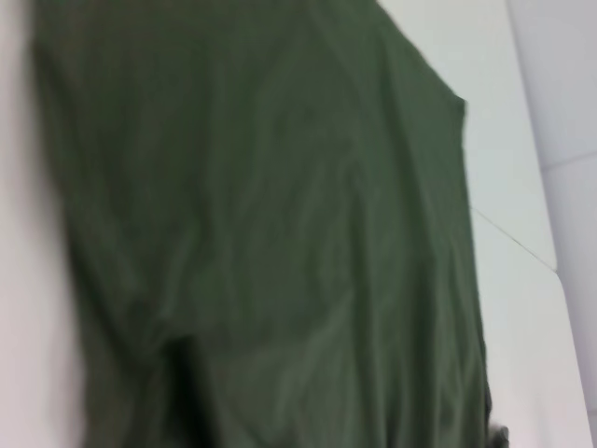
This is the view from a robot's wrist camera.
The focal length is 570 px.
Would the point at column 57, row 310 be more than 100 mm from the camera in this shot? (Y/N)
Y
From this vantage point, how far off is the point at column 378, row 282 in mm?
436
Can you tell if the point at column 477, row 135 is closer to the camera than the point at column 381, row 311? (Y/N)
N
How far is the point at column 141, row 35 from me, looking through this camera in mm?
317
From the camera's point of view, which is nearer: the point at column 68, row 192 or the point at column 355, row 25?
point at column 68, row 192
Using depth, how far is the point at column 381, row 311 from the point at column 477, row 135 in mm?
392
